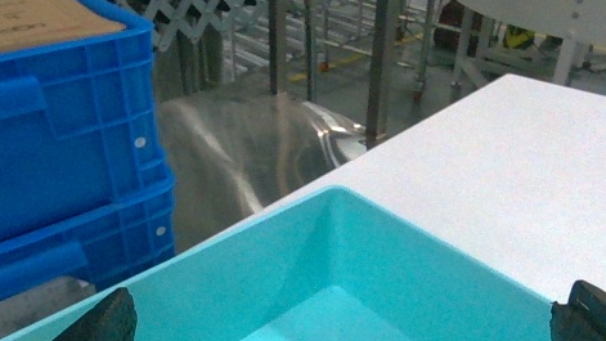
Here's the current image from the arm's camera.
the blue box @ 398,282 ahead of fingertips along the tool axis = 230 mm
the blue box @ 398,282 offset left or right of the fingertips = 63 mm right
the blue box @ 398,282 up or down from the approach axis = down
